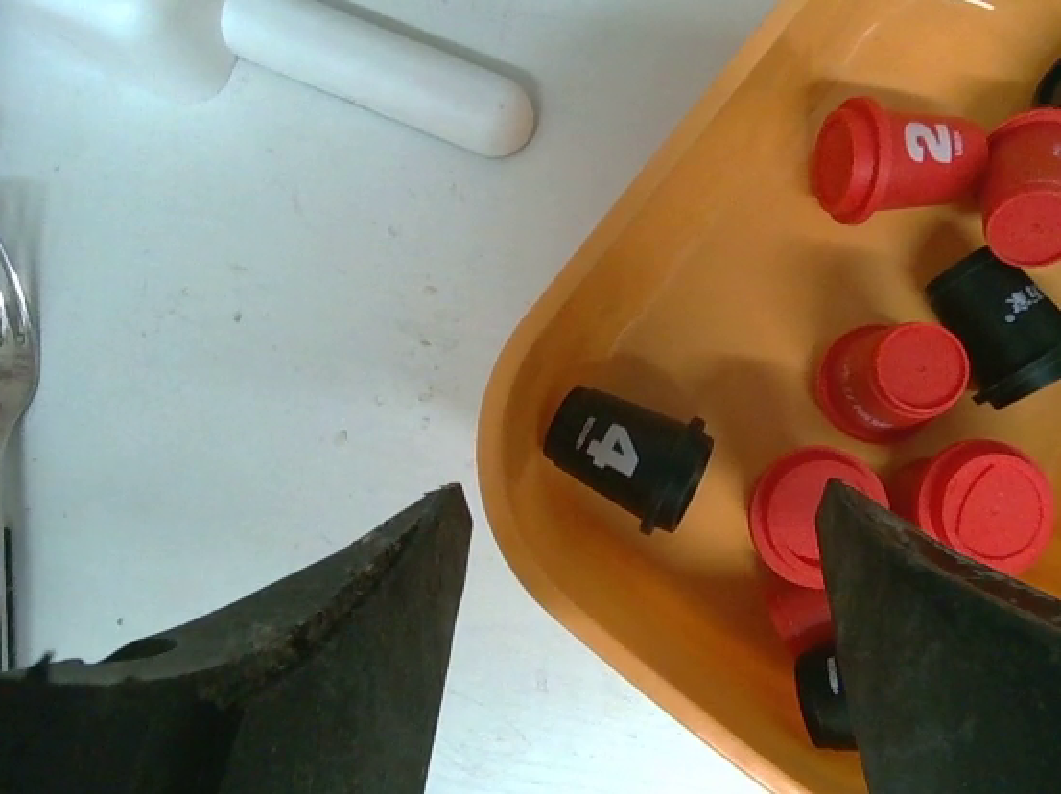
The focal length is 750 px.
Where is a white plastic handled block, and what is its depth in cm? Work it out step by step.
Position in the image: (275, 29)
Endpoints: (225, 7), (531, 131)
Size in the image = sqrt((531 - 225)**2 + (131 - 7)**2) = 330 px
True size ~ 10.2 cm
Distance = focal length * true size / size in the image = 750 * 10.2 / 330 = 23.2 cm
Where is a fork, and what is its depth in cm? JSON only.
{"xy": [6, 326], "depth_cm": 23.9}
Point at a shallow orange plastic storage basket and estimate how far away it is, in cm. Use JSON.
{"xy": [701, 303], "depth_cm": 23.7}
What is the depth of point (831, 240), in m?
0.24
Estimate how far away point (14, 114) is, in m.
0.25
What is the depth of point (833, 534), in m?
0.14
